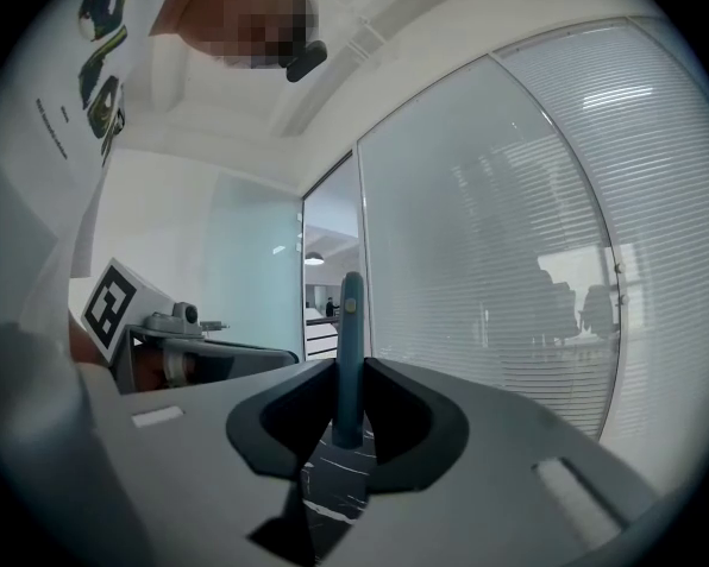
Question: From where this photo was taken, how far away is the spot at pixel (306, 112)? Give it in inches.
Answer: Approximately 66.9 in

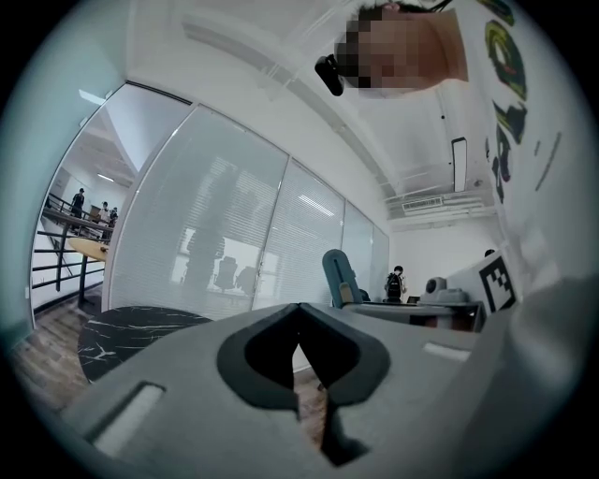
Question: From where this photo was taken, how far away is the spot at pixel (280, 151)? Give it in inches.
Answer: Approximately 57.4 in

